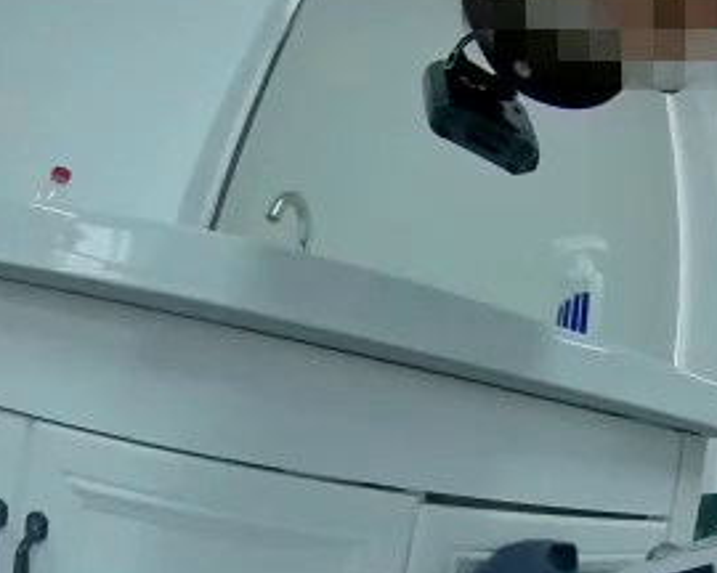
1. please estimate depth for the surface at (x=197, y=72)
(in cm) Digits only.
87.9
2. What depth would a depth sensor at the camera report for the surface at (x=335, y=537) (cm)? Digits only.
24.0
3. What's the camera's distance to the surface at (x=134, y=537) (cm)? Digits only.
21.4
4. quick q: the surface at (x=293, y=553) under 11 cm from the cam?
no
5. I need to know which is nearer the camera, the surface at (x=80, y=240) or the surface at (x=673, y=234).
surface at (x=80, y=240)
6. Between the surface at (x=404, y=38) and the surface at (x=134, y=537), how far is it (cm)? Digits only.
146.1
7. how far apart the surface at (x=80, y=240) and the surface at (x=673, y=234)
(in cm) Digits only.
172.7
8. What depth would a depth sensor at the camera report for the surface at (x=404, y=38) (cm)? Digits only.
126.3
